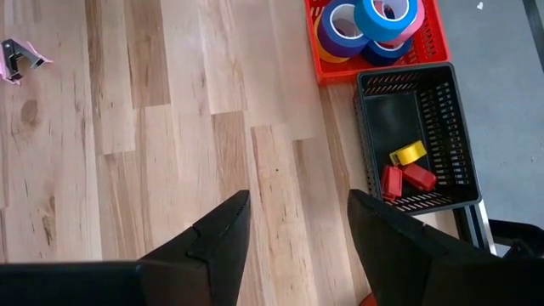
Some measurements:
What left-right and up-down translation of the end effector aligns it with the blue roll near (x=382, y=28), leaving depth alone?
9.7 cm right and 7.7 cm up
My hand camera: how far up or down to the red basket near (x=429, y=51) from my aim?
5.5 cm up
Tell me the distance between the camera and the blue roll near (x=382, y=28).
approx. 28.0 cm
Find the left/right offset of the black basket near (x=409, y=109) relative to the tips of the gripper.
15.5 cm right
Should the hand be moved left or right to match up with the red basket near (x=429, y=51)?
right
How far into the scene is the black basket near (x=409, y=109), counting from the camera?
approx. 34.2 cm
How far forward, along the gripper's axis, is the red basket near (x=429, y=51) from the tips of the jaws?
approx. 24.7 cm
